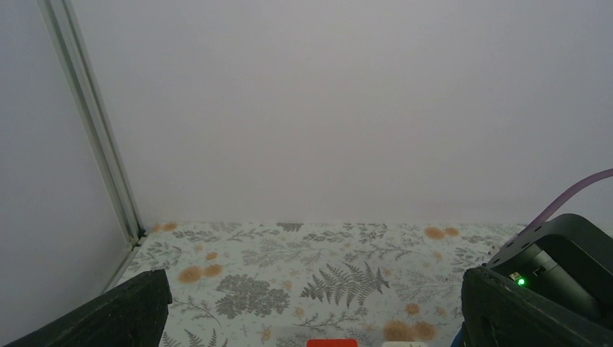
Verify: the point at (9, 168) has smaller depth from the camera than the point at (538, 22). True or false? True.
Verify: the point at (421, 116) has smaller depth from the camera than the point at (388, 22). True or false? False.
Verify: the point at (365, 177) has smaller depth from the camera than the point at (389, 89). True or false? False.
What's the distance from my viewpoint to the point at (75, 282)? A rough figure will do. 21 inches.
